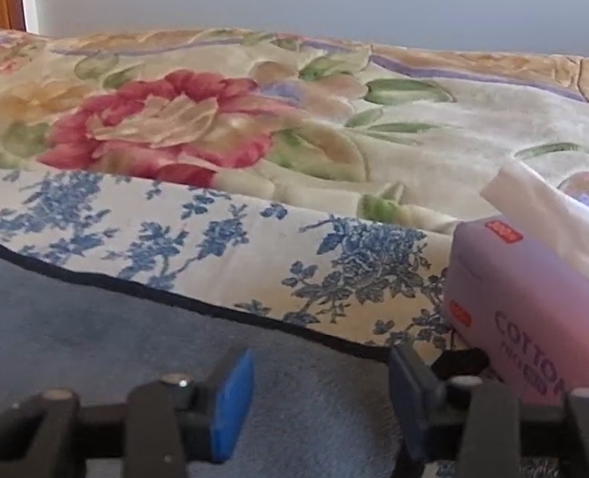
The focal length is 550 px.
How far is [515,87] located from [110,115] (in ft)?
1.49

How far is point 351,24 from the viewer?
141.7 centimetres

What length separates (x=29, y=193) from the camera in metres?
0.38

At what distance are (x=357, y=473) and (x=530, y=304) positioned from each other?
0.09 meters

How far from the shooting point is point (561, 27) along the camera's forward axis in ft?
4.00

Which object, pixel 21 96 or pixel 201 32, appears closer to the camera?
pixel 21 96

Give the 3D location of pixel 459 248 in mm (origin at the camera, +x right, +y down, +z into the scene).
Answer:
(73, 4, 238)

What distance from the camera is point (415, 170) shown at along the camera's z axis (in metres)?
0.44

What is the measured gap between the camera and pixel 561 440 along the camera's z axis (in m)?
0.08

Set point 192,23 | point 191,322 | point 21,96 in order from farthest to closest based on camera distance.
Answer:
1. point 192,23
2. point 21,96
3. point 191,322

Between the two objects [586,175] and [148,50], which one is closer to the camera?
[586,175]

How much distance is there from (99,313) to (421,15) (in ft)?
4.33

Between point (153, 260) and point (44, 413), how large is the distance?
238 millimetres

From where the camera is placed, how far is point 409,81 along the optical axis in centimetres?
60.4

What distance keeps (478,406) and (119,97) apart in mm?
609

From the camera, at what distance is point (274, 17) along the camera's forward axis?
1477mm

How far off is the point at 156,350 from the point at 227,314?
0.134 ft

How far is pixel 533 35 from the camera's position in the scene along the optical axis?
126.0 centimetres

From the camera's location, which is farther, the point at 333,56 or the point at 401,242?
the point at 333,56

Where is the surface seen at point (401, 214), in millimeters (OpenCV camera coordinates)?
(71, -16, 358)

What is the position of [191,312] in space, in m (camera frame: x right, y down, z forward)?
(-0.050, 0.036, 0.263)

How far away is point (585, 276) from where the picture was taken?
0.550ft

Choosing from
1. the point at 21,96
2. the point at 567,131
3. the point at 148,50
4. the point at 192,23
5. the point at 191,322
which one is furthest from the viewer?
the point at 192,23
